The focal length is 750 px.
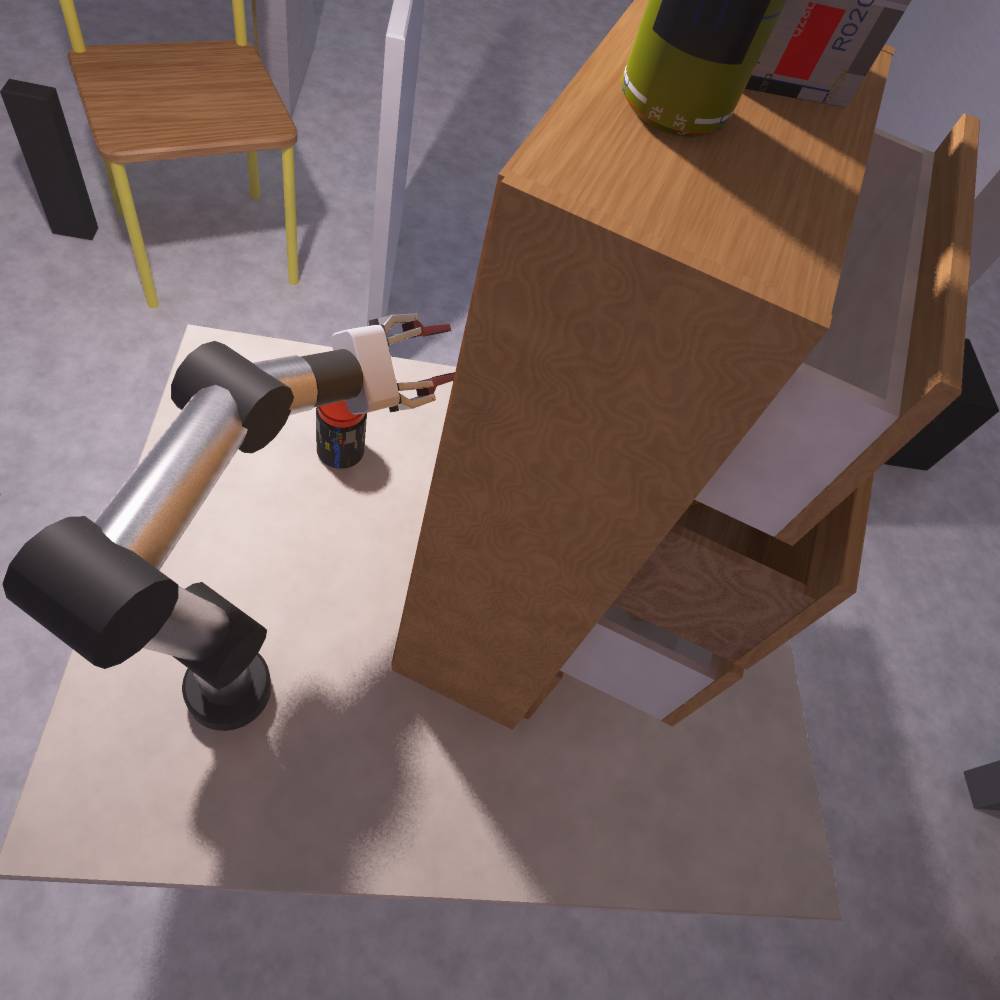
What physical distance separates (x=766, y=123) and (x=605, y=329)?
0.526 ft

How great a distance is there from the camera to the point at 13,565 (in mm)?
468

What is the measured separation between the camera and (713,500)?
47.6 cm

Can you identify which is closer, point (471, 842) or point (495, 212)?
point (495, 212)

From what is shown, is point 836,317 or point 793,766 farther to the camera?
point 793,766

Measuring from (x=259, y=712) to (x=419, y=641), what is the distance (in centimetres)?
20.7

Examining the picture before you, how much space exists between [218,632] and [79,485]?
1256mm

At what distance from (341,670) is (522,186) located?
68.2cm

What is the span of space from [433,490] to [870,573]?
178.8 centimetres

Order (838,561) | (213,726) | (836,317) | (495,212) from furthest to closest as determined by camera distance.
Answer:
(213,726) > (836,317) > (838,561) > (495,212)

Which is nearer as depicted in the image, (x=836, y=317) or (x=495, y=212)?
(x=495, y=212)

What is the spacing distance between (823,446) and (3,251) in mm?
2278

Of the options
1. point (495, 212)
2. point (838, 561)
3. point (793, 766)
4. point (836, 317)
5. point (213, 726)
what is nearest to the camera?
point (495, 212)

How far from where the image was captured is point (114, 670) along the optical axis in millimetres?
845

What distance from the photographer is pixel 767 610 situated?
0.542 meters

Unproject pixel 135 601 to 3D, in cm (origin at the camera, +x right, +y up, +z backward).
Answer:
(-23.0, -6.4, -47.2)

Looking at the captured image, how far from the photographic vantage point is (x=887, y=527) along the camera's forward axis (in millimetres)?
2100

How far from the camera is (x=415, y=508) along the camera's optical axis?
1033 mm

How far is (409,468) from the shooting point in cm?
106.5

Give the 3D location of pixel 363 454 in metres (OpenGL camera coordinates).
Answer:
(-0.192, 0.064, -1.053)

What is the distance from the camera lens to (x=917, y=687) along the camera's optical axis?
1.845 metres

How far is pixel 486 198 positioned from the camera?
251.8 centimetres

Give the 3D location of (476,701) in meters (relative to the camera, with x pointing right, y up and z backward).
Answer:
(-0.027, -0.236, -0.873)
